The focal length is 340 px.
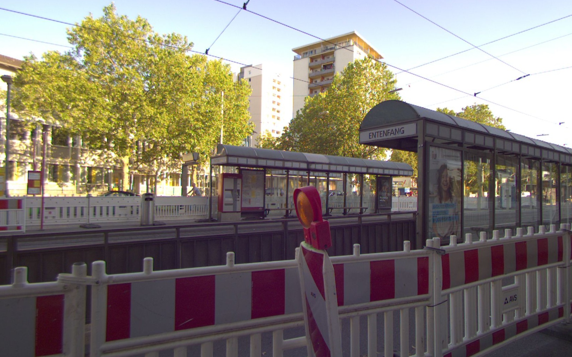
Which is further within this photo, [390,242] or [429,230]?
[429,230]

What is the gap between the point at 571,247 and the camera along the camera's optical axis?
368 centimetres

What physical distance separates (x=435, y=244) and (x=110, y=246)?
24.7 ft

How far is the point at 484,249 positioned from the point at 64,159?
4030 cm

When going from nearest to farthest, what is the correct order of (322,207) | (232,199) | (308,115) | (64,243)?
(64,243), (232,199), (322,207), (308,115)

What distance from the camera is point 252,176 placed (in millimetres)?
15761

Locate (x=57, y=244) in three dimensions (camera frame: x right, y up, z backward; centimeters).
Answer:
(-581, -162, -899)

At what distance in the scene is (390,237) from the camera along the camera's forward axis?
19.1ft

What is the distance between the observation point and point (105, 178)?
41110 mm

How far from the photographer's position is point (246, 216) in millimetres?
15688

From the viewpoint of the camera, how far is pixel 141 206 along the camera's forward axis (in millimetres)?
12745

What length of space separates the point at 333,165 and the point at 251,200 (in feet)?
13.9

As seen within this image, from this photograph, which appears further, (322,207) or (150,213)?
(322,207)

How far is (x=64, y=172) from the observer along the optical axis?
37.4 m

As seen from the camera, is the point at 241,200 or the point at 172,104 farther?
the point at 172,104

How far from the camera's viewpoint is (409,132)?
21.3 feet

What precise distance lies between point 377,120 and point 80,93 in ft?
86.7

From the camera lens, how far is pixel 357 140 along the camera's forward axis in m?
7.57

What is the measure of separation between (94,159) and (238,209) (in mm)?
31205

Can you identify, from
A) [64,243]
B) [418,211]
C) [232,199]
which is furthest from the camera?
[232,199]

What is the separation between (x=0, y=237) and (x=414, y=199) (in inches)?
228

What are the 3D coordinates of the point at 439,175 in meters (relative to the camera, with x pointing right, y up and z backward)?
(3.00, 0.05, -6.61)

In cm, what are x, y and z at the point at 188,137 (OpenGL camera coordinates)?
(-915, 372, -3296)
